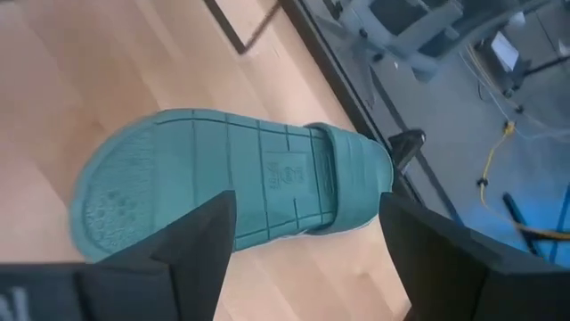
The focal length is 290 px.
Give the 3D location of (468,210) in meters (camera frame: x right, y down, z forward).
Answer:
(1.164, 0.319, 1.810)

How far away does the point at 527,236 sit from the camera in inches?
83.77

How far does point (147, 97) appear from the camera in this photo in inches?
9.52

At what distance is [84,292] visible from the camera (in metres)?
0.036

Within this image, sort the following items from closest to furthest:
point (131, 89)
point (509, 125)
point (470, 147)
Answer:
point (131, 89) → point (470, 147) → point (509, 125)

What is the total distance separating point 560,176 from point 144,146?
372.0 cm

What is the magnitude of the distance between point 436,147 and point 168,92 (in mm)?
1870

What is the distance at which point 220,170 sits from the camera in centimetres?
19.9

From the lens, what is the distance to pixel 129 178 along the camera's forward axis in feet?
0.543

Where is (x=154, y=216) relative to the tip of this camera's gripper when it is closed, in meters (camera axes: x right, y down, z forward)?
(-0.087, 0.014, 0.059)

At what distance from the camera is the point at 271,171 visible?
22.4 cm

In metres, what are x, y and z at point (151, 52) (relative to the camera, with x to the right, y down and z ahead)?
(-0.118, -0.096, 0.252)

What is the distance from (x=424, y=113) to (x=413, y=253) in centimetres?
194.8

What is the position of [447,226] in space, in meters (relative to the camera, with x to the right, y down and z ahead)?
(0.042, 0.017, 0.073)

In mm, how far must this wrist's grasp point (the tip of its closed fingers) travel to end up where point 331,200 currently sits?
150

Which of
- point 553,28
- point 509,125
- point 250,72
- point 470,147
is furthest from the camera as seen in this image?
point 553,28

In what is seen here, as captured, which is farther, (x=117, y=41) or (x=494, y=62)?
(x=494, y=62)

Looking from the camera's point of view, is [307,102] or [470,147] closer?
[307,102]

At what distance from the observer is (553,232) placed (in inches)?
87.17

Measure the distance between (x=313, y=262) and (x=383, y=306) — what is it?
104mm

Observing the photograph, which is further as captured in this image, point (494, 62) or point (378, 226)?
point (494, 62)

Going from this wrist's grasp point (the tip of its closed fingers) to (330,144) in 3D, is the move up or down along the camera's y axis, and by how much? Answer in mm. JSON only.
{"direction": "up", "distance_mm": 34}

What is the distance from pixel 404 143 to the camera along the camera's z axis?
0.381 metres

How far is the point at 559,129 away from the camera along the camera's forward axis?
115.75 inches

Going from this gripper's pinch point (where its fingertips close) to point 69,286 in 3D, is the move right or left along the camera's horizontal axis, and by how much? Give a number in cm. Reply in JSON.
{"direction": "left", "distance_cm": 3.7}

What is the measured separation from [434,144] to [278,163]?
1.821 m

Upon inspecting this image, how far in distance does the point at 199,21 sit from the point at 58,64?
5.05 inches
